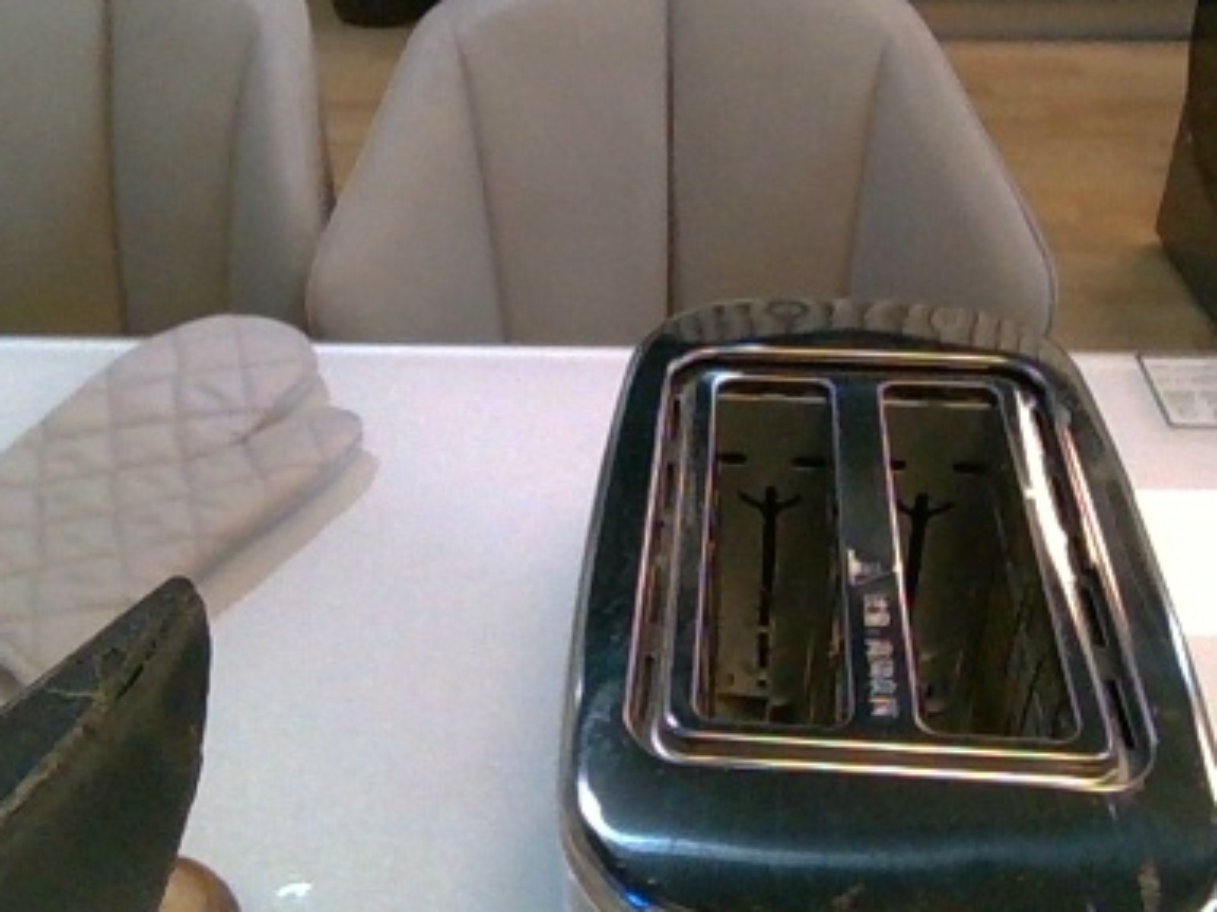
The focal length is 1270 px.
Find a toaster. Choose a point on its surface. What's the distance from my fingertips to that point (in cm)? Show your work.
Where the fingertips would meet: at (722, 632), depth ≈ 10.0 cm
Toaster: at (900, 834), depth ≈ 26.7 cm
Forward = object depth - fingertip depth = 26.7 - 10.0 = 16.7 cm
Right of the fingertips ≈ 5.1 cm
Down from the fingertips ≈ 8.1 cm
Total distance = sqrt(forward^2 + right^2 + down^2) = sqrt(16.7^2 + 5.1^2 + 8.1^2) = 19.2 cm
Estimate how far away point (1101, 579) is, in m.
0.33
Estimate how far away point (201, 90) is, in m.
0.94
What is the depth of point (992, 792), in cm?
27.5
